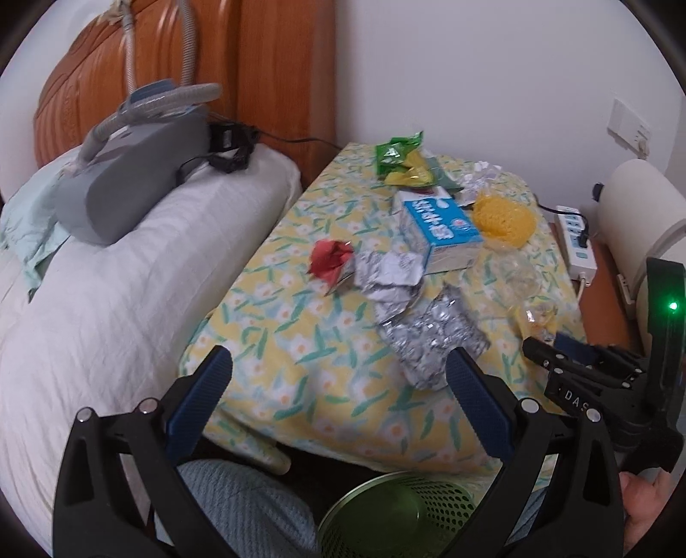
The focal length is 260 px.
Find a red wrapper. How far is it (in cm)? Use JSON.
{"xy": [330, 262], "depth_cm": 22.6}
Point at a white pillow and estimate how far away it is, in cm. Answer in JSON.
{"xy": [129, 301], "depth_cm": 17.9}
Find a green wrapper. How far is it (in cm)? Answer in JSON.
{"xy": [399, 150], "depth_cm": 33.2}
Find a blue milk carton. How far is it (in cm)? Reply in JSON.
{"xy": [442, 232], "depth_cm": 23.9}
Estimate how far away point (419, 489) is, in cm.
41.6
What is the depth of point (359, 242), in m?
0.292
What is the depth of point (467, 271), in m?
0.262
